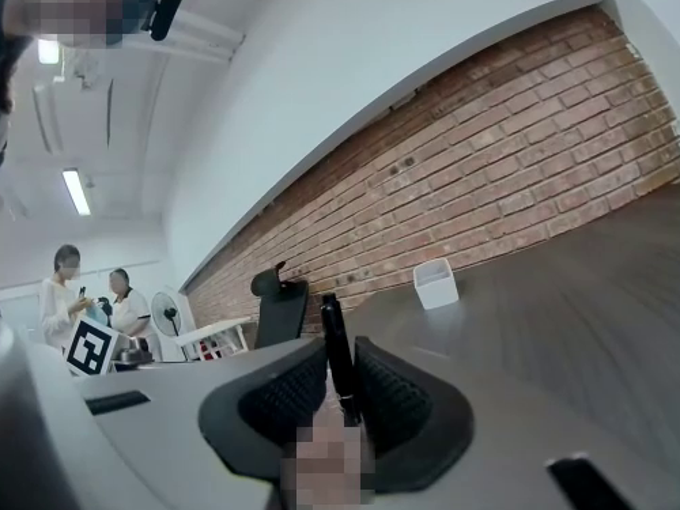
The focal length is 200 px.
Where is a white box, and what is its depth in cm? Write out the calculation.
Pixel: (435, 283)
Edge pixels: (415, 290), (453, 278)
Span in the image = sqrt((453 - 415)^2 + (290 - 278)^2) = 40 px
True span: about 9.2 cm
Depth = focal length * true span / span in the image = 200 * 9.2 / 40 = 46.0 cm
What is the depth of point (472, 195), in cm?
63.1
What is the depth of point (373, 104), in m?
0.681
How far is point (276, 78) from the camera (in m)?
0.966
